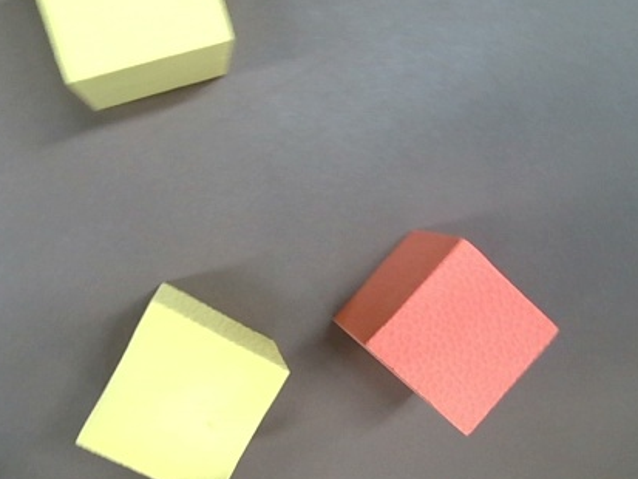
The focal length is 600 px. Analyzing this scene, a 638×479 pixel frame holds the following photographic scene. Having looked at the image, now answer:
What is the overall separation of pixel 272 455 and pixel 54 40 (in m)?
0.207

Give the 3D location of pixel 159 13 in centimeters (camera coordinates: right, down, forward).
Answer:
(-5.6, -7.9, 21.3)

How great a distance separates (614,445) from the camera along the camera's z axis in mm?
329

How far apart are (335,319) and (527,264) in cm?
10.6

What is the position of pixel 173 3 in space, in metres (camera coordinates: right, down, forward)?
(-0.051, -0.082, 0.214)

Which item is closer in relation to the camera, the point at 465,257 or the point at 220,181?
the point at 465,257

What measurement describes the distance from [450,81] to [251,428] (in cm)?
19.0

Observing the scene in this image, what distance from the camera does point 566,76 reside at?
1.023 feet

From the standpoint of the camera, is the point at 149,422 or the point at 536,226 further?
the point at 536,226

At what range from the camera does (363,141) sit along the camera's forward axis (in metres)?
0.293

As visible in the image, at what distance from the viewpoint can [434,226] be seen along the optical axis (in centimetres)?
30.2

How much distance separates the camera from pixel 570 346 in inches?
12.60

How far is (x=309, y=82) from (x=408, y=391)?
16.1cm

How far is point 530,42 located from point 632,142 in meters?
0.077

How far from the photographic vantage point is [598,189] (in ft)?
1.044

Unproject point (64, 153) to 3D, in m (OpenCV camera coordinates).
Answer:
(-0.114, -0.038, 0.267)

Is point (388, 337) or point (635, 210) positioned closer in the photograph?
point (388, 337)

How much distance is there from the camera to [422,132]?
0.978 ft

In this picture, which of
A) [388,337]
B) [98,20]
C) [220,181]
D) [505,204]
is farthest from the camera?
[505,204]

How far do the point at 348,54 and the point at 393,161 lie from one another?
2.15 inches

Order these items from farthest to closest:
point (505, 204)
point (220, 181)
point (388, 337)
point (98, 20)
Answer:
point (505, 204), point (220, 181), point (388, 337), point (98, 20)

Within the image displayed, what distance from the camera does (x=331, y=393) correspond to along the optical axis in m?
0.296

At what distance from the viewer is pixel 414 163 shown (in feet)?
0.979
